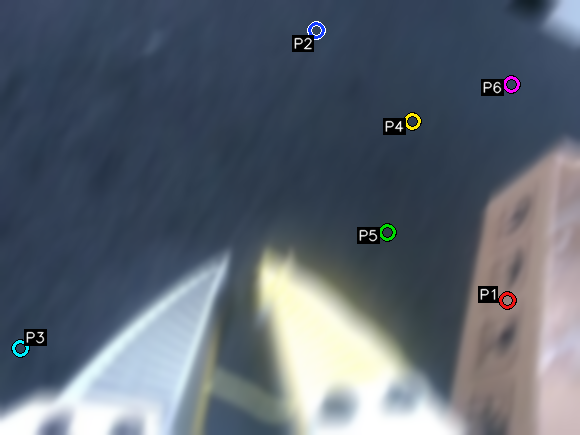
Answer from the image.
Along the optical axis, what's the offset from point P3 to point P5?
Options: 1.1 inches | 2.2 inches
2.2 inches
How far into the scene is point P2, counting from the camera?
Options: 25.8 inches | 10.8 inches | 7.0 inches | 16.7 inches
10.8 inches
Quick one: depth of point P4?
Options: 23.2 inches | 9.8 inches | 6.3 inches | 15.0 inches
9.8 inches
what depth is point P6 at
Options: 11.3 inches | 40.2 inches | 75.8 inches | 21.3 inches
11.3 inches
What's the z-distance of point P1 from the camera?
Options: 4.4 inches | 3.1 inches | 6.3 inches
6.3 inches
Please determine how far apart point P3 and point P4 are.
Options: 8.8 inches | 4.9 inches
8.8 inches
